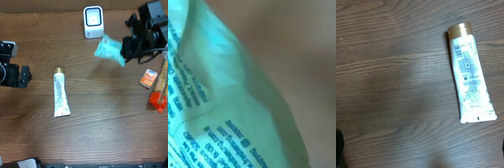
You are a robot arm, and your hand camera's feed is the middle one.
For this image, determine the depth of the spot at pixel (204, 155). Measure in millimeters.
Looks like 82 mm.
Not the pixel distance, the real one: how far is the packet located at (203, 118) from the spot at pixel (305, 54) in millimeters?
About 240 mm.
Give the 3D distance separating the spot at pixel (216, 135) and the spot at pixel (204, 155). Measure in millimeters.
Just about 6 mm.
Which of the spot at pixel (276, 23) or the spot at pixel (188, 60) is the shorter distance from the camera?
The spot at pixel (188, 60) is in front.
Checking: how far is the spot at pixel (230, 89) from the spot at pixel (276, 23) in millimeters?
About 242 mm.
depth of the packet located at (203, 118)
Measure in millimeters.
Somewhere near 84 mm.
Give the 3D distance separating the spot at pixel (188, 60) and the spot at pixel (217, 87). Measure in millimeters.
Estimated: 11 mm.
